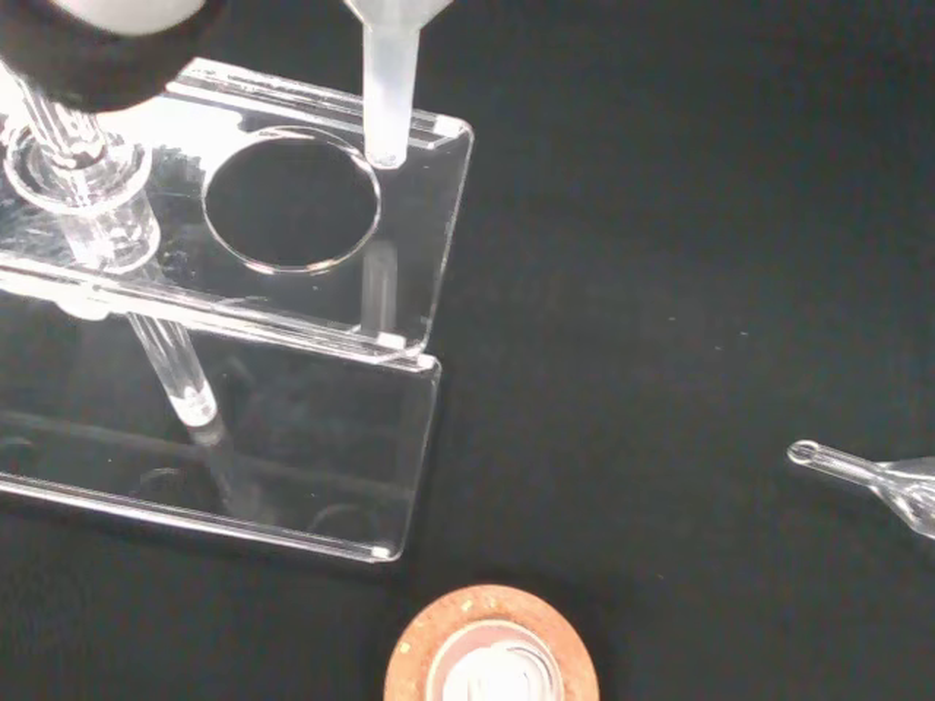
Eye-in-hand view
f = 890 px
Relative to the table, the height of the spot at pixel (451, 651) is 3.6 cm.
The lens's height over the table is 37.6 cm.
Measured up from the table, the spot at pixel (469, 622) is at 3.1 cm.
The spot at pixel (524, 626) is 3.1 cm above the table.
